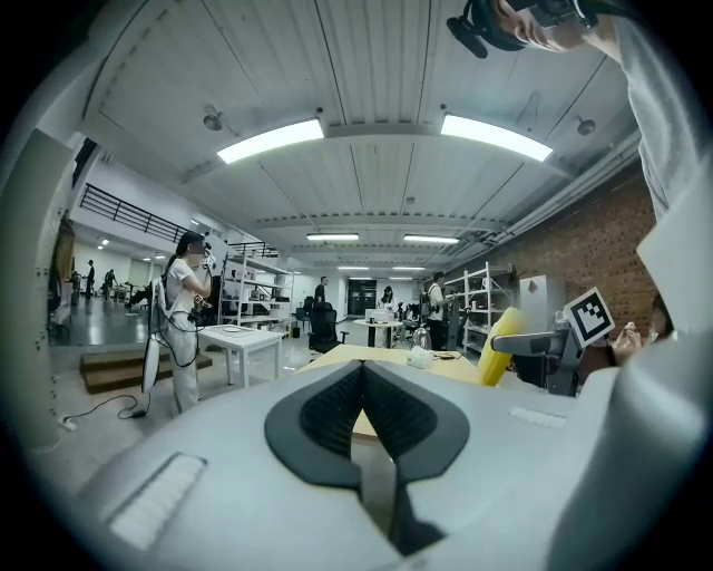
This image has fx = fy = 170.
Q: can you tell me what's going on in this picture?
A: it's a fisheye view from a gripper in a big indoor workspace, with several people standing around among tables and shelves.
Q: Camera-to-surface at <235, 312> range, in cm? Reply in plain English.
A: That's 341 cm.
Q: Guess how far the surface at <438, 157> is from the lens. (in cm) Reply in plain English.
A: 168 cm or so.
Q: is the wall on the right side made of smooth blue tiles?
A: no, the wall on the right is reddish-brown brick.
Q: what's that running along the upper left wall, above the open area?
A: a dark metal railing
